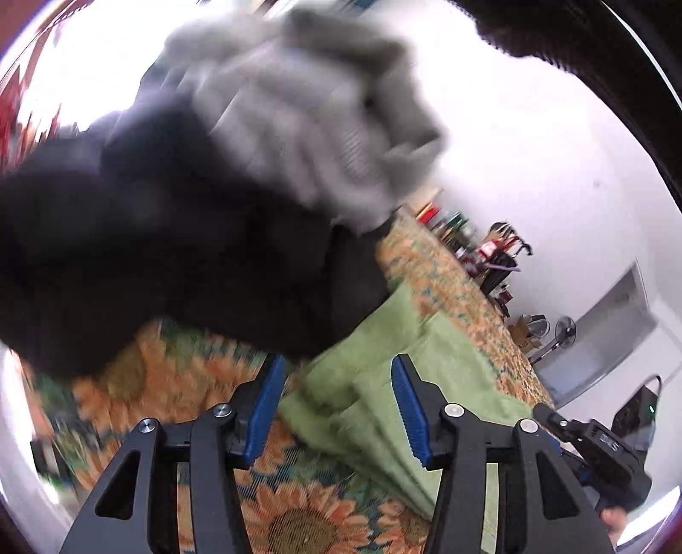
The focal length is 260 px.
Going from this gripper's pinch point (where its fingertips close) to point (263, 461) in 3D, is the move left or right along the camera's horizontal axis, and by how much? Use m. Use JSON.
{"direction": "left", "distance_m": 0.045}

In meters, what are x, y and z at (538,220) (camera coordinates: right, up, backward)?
(2.003, 0.723, -1.983)

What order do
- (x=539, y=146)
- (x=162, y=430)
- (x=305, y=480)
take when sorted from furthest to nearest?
1. (x=539, y=146)
2. (x=305, y=480)
3. (x=162, y=430)

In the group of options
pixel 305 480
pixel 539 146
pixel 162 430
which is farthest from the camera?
pixel 539 146

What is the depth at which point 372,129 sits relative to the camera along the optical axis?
0.384 feet

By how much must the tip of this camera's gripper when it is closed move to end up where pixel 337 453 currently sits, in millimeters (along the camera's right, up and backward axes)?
(1, -77, -31)

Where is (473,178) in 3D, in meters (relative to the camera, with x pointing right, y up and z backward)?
(1.270, 1.066, -2.058)

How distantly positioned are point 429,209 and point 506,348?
5.924ft

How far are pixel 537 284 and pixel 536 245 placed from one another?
429 mm

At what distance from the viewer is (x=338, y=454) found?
0.16 metres

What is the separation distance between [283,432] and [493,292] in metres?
2.55

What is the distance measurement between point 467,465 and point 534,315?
3166mm

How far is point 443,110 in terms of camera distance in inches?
72.75

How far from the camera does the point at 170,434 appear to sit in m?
0.06

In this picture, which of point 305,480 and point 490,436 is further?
point 305,480

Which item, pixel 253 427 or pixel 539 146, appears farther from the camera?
pixel 539 146

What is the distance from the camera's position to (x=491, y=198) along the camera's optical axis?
81.71 inches

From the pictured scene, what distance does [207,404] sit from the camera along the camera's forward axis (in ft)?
0.45

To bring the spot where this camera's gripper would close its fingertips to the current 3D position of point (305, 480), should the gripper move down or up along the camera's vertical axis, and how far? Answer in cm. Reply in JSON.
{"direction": "down", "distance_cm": 8.8}

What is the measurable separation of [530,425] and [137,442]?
0.12 m

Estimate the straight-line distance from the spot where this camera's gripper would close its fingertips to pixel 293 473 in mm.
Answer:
87

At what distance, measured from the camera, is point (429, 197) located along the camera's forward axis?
2002 millimetres

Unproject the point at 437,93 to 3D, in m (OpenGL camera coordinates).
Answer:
(0.930, 1.830, -1.784)

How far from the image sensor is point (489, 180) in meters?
2.01

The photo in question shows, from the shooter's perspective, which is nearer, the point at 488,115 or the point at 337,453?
the point at 337,453

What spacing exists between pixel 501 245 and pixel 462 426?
2.10 m

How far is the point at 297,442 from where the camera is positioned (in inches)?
6.24
